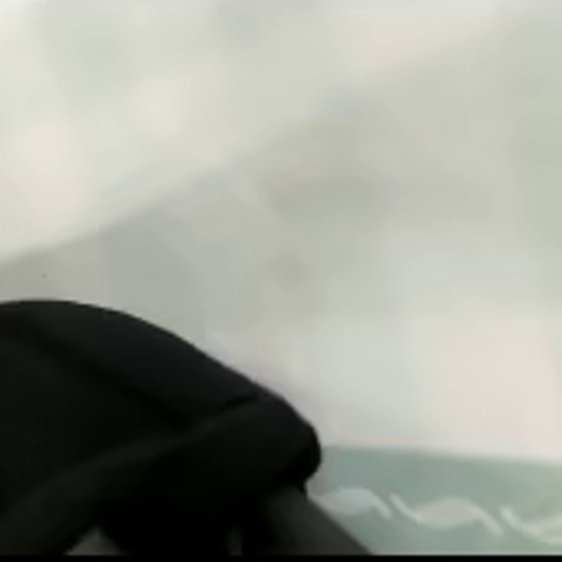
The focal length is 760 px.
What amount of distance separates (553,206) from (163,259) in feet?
0.44

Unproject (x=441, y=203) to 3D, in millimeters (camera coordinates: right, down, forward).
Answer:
(42, -21, 208)

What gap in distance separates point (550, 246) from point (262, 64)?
9.4 centimetres

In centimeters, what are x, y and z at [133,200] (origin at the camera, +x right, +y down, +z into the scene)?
(-5.3, -2.9, 27.1)

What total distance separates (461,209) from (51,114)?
15.9 cm

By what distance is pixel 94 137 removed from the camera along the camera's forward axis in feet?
0.89

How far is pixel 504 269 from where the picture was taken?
205 mm

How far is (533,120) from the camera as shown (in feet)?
0.62

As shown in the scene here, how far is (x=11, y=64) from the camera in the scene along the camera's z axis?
28.3cm

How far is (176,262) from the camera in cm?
27.0

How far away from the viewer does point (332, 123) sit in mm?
217

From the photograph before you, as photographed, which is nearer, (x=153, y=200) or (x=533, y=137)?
(x=533, y=137)

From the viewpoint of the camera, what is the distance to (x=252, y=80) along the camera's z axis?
227mm

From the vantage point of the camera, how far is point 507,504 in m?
0.22

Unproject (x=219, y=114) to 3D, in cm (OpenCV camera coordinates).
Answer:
(-1.9, -5.2, 23.7)

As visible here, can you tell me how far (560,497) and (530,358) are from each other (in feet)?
0.13

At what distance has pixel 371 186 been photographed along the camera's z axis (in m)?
0.22

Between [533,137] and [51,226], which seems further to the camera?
[51,226]

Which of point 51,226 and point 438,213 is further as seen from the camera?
point 51,226

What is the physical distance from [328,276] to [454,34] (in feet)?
0.25

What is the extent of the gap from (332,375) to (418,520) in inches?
2.08
